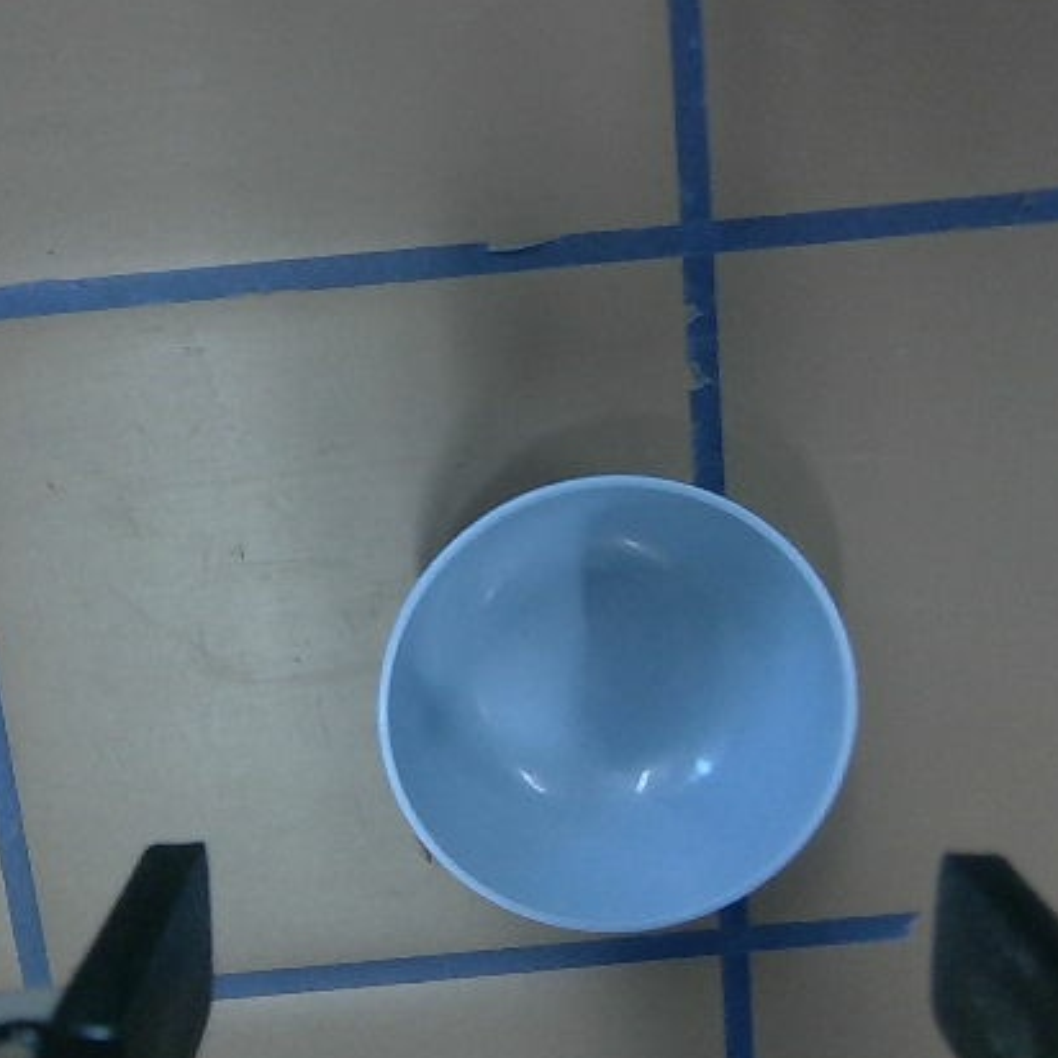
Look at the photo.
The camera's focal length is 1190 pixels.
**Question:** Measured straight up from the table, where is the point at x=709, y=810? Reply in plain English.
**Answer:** Its height is 1.3 inches.

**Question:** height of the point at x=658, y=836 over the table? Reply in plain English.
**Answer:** It's 1.3 inches up.

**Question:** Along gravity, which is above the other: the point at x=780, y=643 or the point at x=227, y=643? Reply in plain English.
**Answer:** The point at x=780, y=643 is higher.

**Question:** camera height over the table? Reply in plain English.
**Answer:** The camera is at 14.7 inches.

